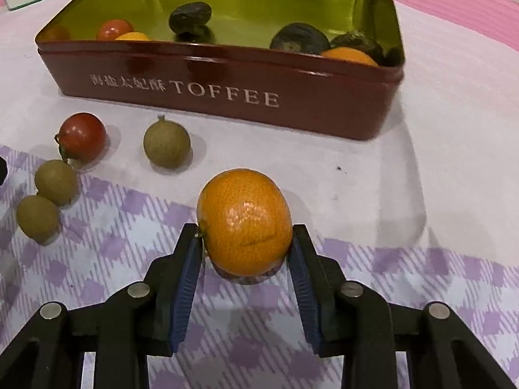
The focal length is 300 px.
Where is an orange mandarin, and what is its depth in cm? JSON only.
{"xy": [244, 222], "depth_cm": 10.1}
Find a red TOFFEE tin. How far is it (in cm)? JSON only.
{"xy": [226, 91], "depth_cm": 15.4}
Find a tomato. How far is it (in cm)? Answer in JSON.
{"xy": [81, 131], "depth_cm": 14.7}
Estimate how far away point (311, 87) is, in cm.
13.7
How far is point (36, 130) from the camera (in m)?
0.181
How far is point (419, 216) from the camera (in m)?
0.130
